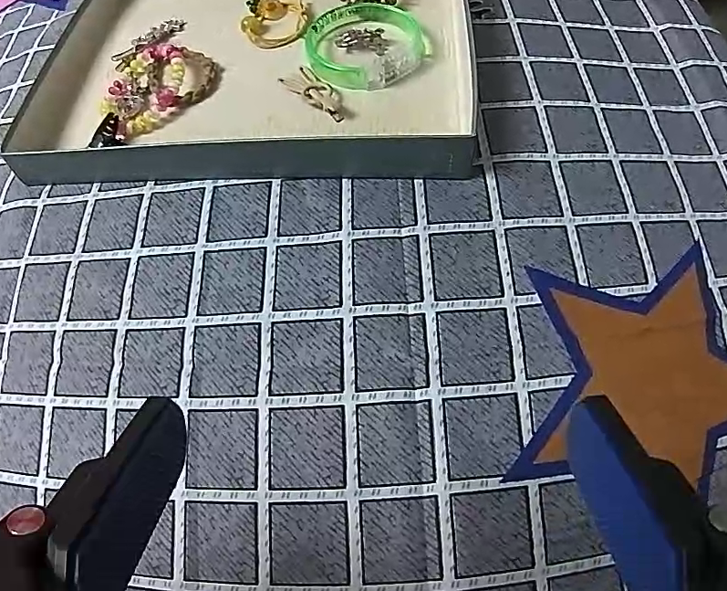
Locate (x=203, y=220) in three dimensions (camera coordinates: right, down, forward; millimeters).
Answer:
(-88, -40, 300)

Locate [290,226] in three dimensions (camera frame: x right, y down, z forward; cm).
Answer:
(-3.9, -3.6, 29.4)

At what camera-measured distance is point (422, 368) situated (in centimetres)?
25.5

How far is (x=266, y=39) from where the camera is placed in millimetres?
353

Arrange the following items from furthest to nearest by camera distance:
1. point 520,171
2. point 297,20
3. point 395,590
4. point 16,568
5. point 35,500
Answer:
point 297,20, point 520,171, point 35,500, point 395,590, point 16,568

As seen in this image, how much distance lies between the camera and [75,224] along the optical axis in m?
0.307

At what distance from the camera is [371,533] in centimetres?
22.6

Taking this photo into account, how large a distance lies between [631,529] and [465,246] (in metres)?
0.209

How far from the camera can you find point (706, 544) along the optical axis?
0.230 ft

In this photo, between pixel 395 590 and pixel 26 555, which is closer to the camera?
pixel 26 555

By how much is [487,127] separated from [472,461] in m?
0.190

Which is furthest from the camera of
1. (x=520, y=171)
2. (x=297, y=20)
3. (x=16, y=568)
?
(x=297, y=20)

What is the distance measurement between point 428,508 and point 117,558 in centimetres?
16.8

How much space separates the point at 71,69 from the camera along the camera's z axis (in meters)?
0.357

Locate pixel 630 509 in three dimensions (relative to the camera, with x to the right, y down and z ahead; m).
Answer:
(0.046, 0.038, 0.085)

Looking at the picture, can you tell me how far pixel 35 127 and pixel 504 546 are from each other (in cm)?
37.5

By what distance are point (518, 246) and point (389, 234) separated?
67mm

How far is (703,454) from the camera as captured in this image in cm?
22.5

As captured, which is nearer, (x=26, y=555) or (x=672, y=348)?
(x=26, y=555)

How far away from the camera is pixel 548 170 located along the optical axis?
0.980ft

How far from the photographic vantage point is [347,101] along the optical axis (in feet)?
1.074

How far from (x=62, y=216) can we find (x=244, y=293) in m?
0.139

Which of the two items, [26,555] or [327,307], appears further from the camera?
[327,307]
